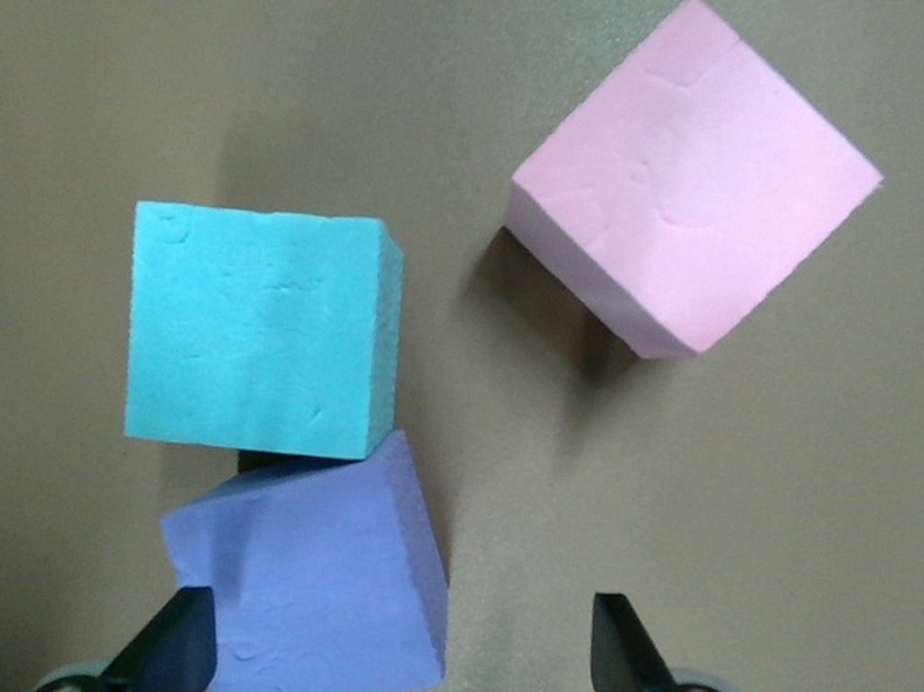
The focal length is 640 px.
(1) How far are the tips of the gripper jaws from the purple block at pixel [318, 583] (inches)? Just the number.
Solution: 1.0
